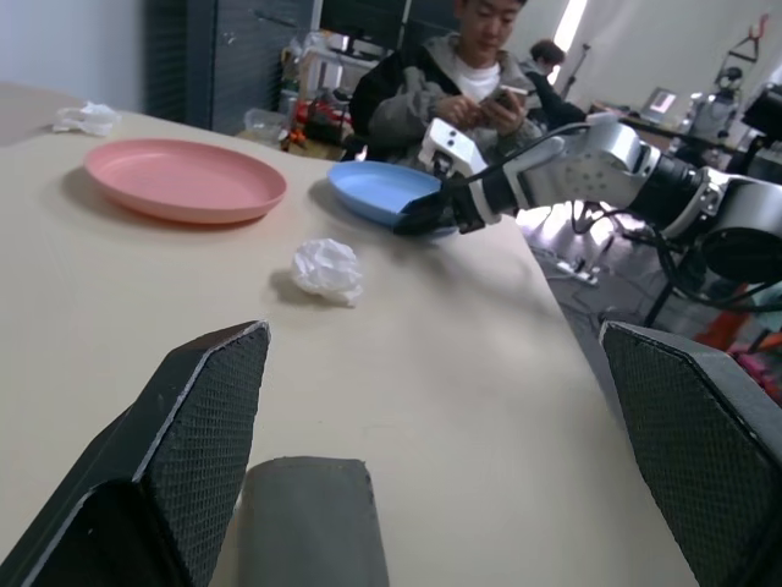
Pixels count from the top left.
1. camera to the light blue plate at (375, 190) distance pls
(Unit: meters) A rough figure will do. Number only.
0.64
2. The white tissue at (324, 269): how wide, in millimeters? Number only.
56
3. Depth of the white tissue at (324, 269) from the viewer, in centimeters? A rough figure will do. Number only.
37
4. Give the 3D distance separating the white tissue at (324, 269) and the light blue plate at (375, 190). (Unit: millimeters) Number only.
298
